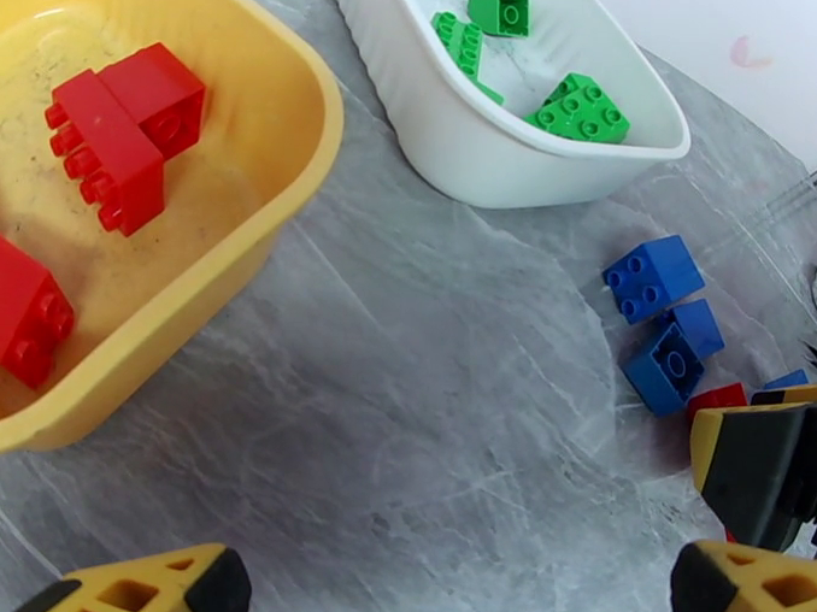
Prompt: If the photo is revealed on screen with an upward wipe, which of the red lego at (x=151, y=83) or the blue lego at (x=656, y=275) shows up first?
Response: the blue lego

Prompt: In top-left-origin pixel coordinates, would checking whether the y of the blue lego at (x=656, y=275) exceeds the y of the red lego at (x=151, y=83) return true?
Response: yes

Prompt: Suppose the red lego at (x=151, y=83) stays put and the blue lego at (x=656, y=275) is blown away from it. Would the blue lego at (x=656, y=275) drift to the right in the photo?
Response: yes

Prompt: Spin the picture half a turn in its own plane. Which side of the red lego at (x=151, y=83) is the blue lego at (x=656, y=275) on then, right or left?
Response: left

